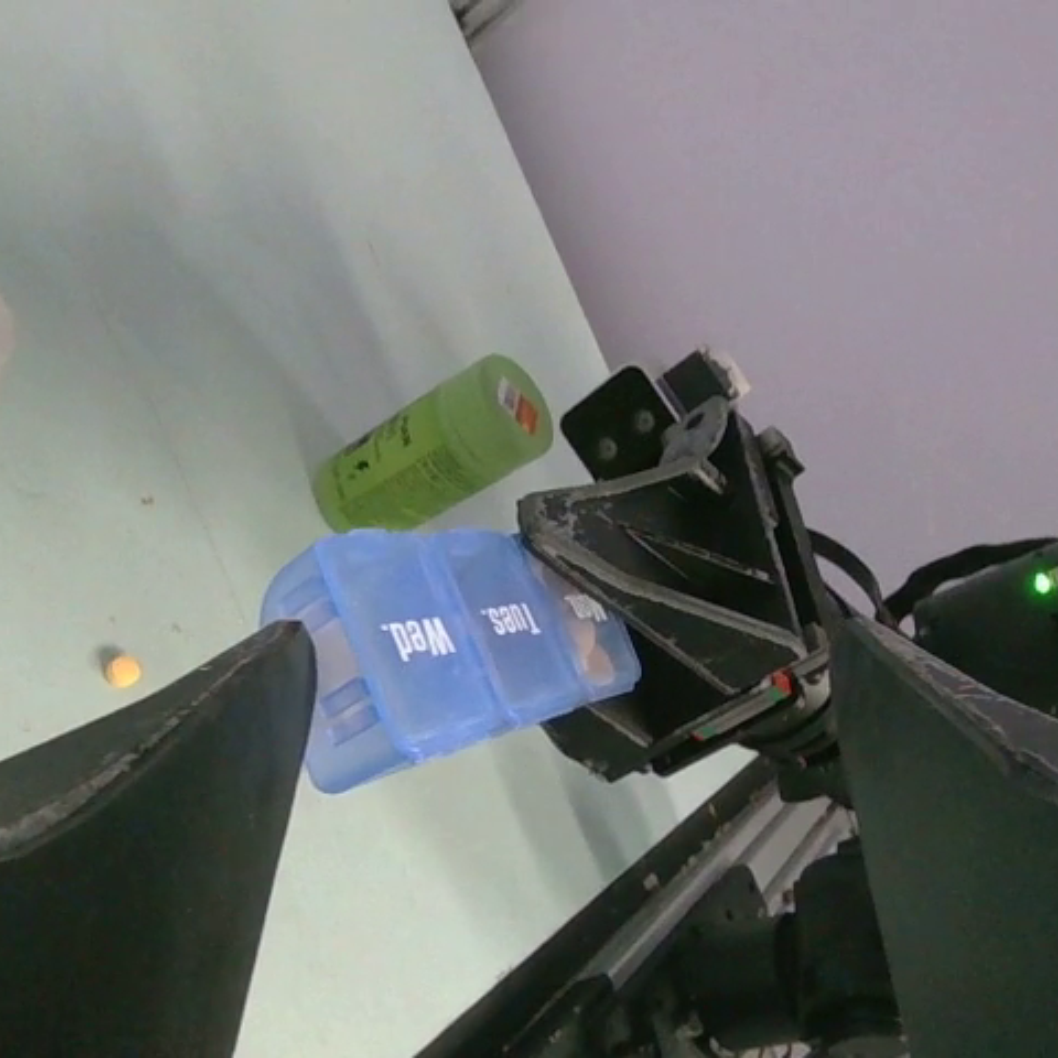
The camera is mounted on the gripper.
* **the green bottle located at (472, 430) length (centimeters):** 11
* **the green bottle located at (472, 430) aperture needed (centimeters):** 5
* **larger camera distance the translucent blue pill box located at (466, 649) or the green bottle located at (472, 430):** green bottle
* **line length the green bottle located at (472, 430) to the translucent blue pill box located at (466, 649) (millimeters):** 241
